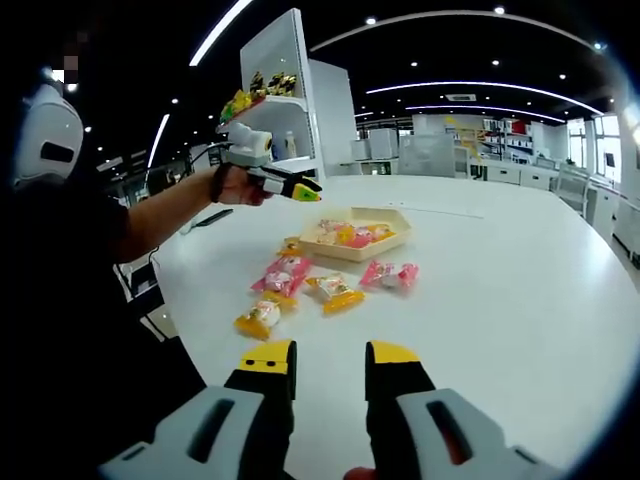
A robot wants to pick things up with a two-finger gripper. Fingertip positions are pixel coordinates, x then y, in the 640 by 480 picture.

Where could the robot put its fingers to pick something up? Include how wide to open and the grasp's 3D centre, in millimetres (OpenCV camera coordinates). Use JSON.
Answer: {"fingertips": [[362, 273], [418, 282]], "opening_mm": 79, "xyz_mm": [80, 50, 268]}

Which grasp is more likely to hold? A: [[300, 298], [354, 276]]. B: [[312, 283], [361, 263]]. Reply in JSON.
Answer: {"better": "A", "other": "finger_hits_object"}

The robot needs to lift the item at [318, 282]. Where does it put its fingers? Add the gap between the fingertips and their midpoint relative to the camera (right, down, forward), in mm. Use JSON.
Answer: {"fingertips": [[304, 295], [356, 287]], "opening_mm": 66, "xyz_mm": [2, 66, 263]}

